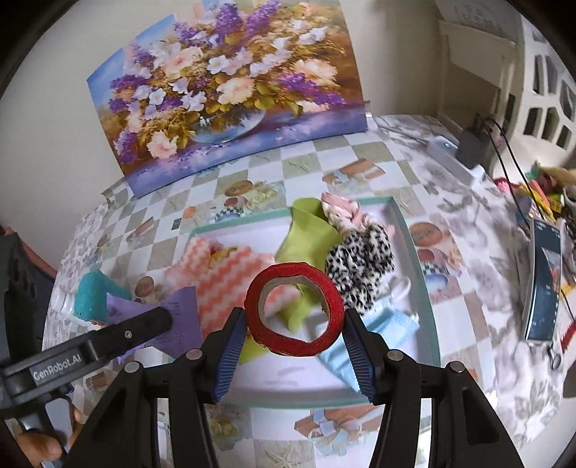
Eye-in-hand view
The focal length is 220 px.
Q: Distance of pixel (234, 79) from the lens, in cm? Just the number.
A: 31.7
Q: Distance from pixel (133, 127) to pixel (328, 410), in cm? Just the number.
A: 62.7
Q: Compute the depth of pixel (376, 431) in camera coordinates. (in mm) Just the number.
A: 157
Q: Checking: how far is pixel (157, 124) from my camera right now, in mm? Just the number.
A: 358
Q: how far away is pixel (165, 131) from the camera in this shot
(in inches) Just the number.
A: 14.7
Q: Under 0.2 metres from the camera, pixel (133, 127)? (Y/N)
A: N
